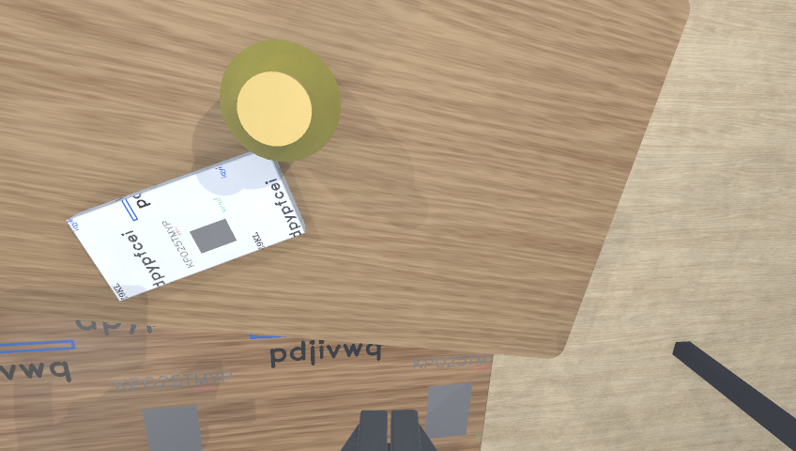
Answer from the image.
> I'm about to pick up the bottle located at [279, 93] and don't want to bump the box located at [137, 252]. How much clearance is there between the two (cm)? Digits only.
0.8
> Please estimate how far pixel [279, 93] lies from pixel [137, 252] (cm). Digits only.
18.6
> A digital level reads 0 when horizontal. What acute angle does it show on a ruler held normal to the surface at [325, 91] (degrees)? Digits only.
33
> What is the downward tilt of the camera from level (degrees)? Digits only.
68
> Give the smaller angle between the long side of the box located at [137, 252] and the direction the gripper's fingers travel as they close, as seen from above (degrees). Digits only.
19
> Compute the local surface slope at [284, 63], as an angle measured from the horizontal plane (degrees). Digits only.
57
